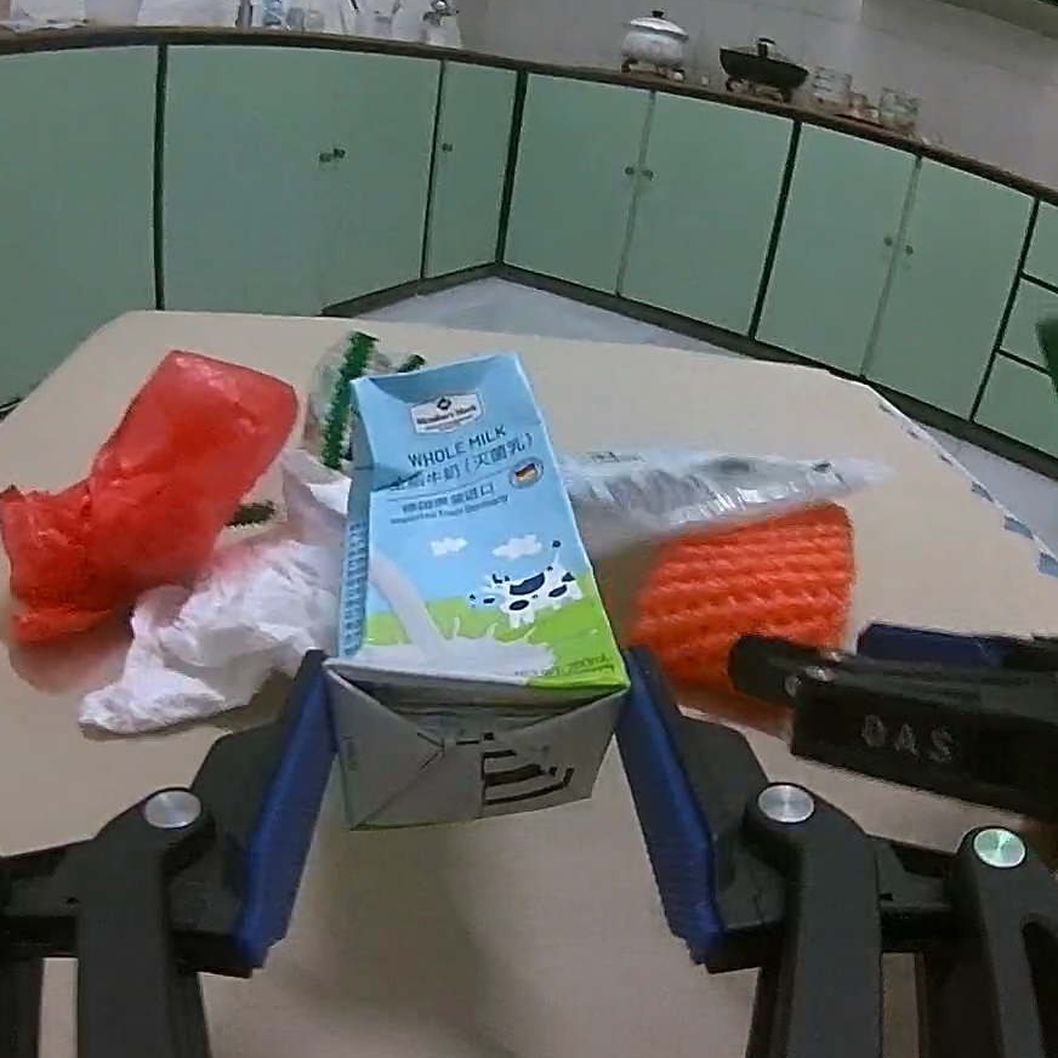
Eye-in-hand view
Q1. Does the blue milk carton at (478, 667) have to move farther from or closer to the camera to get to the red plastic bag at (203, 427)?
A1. Farther.

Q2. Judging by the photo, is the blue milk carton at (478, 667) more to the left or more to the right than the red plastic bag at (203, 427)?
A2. Right.

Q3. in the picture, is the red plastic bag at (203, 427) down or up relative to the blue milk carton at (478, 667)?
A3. Up.

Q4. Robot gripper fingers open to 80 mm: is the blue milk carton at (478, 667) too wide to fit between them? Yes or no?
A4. No.

